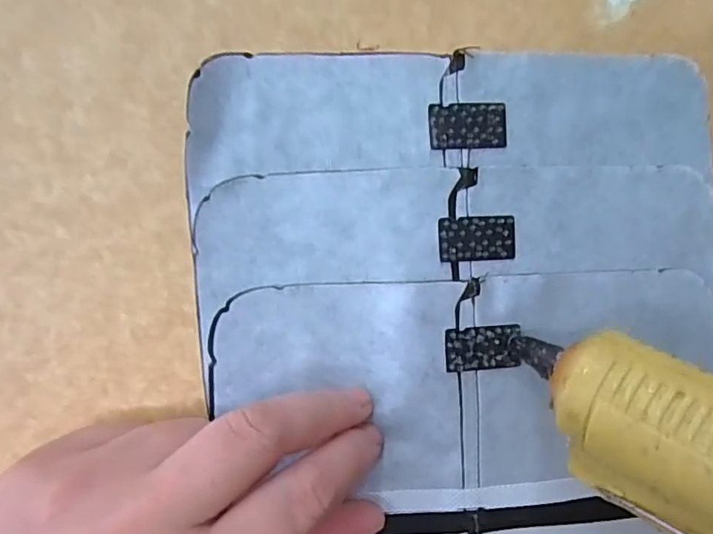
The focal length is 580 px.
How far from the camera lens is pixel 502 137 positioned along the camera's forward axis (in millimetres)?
213

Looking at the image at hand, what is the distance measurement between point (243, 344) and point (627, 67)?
17.6cm

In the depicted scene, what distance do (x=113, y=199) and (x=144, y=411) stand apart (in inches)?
2.92

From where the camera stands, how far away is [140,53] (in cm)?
20.8

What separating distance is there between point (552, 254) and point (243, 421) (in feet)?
0.418

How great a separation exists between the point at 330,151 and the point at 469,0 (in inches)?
2.93

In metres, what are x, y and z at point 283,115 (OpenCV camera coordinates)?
(-0.024, -0.052, 0.210)

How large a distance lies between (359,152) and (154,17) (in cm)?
7.9

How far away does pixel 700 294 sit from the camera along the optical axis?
0.703 ft

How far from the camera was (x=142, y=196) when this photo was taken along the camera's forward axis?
0.207 meters

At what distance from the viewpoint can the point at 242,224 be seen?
209 mm

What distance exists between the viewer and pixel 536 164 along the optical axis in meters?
0.215

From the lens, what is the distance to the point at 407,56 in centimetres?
21.1

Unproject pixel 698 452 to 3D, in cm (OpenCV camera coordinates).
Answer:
(9.1, 5.0, 14.1)

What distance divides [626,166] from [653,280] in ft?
0.149

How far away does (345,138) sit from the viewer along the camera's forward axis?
0.210 m

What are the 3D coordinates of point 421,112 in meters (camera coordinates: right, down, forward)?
(0.024, -0.055, 0.212)

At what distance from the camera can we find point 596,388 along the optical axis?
16.4 centimetres
